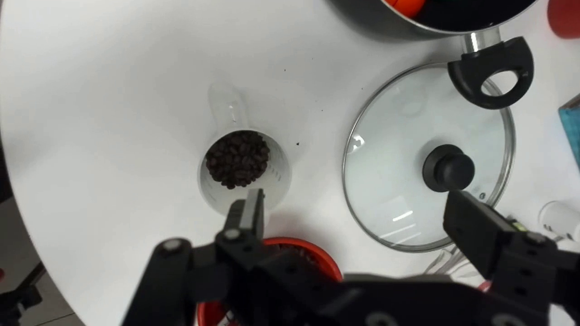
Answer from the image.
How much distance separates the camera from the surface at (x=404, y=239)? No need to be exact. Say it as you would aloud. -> forty-six centimetres
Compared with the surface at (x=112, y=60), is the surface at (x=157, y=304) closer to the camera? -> yes
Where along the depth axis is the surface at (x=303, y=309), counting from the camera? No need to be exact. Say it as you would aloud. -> eight centimetres
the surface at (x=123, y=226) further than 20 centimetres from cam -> yes
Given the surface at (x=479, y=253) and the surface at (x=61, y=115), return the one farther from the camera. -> the surface at (x=61, y=115)
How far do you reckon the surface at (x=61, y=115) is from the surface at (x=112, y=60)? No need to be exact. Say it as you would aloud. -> seven centimetres
